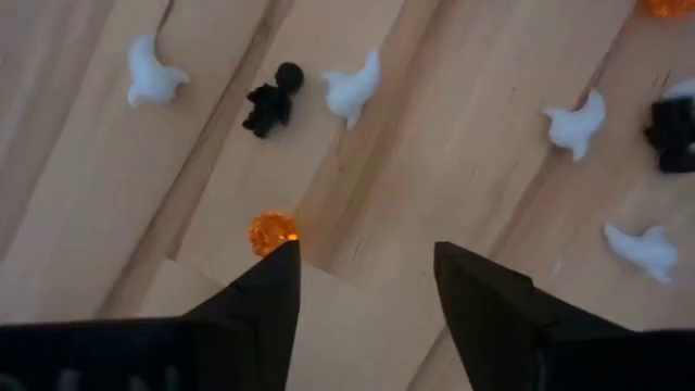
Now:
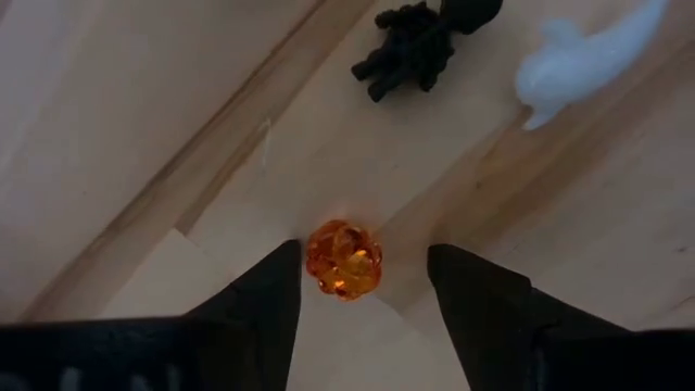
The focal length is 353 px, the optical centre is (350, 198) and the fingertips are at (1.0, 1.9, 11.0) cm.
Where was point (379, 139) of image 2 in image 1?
[273, 159]
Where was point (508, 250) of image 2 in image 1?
[374, 205]
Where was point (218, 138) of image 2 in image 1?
[183, 189]
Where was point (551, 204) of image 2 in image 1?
[384, 167]
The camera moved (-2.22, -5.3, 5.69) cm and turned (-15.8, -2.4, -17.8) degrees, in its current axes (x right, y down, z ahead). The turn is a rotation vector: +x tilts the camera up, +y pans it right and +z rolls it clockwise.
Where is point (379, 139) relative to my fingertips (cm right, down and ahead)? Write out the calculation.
Same point in image 1: (273, 159)
Lens distortion: small
With the camera's turn undone = (273, 159) rotated by (15.8, 2.4, 17.8) degrees = (315, 35)
Shift in y = 35 − 139 = -104 px
Pixels from centre = 35 − 198 = -163 px
Depth = (focal length × move down − pixels from centre × move ahead) ÷ shift = (353 × (-5.3) − (-163) × 5.69) ÷ (-104) = (-1870.9 − (-927.47)) ÷ (-104) = -943.43 ÷ (-104) = 9.1 cm
Right of the camera = (x − centre x) × depth ÷ focal length = (379 − 350) × 9.1 ÷ 353 = 0.7 cm
Down from the camera = (y − centre y) × depth ÷ focal length = (139 − 198) × 9.1 ÷ 353 = -1.5 cm
Offset = (right, down, depth) − fingertips = (0.7, -1.5, 9.1) − (1.0, 1.9, 11.0) = (-0.3, -3.4, -1.9) cm
Would the fingertips close on that exact spot? no
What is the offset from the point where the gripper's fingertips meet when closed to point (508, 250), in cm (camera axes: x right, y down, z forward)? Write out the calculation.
Same point in image 1: (374, 205)
Lens distortion: small
With the camera's turn undone = (374, 205) rotated by (15.8, 2.4, 17.8) degrees = (402, 117)
Shift in y = 117 − 250 = -133 px
Pixels from centre = 117 − 198 = -81 px
Depth = (focal length × move down − pixels from centre × move ahead) ÷ shift = (353 × (-5.3) − (-81) × 5.69) ÷ (-133) = (-1870.9 − (-460.89)) ÷ (-133) = -1410.01 ÷ (-133) = 10.6 cm
Right of the camera = (x − centre x) × depth ÷ focal length = (508 − 350) × 10.6 ÷ 353 = 4.7 cm
Down from the camera = (y − centre y) × depth ÷ focal length = (250 − 198) × 10.6 ÷ 353 = 1.6 cm
Offset = (right, down, depth) − fingertips = (4.7, 1.6, 10.6) − (1.0, 1.9, 11.0) = (3.7, -0.3, -0.4) cm
Would the fingertips close on that exact spot? maybe
